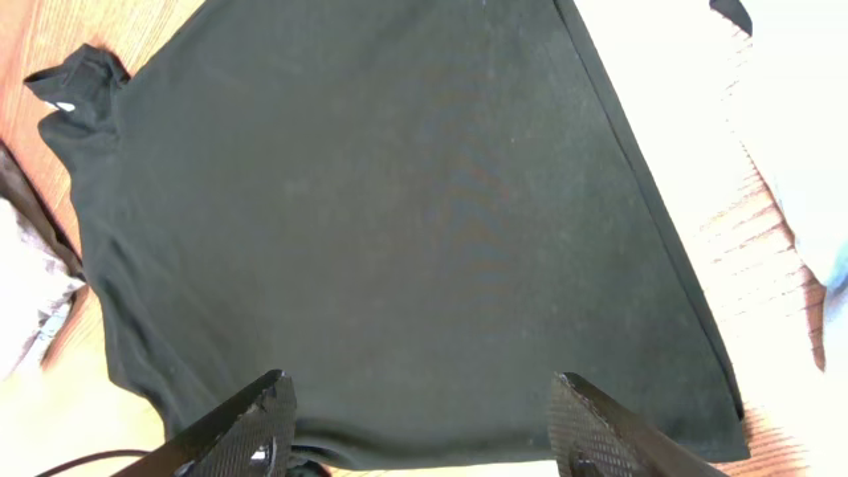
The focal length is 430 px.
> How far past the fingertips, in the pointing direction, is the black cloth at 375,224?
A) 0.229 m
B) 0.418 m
A)
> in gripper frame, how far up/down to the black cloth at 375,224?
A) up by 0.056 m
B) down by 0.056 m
B)
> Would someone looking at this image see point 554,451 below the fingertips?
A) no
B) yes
B)
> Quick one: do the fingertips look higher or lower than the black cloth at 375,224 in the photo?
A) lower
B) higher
A)
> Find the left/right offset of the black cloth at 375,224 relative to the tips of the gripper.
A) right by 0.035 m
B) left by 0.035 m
B)
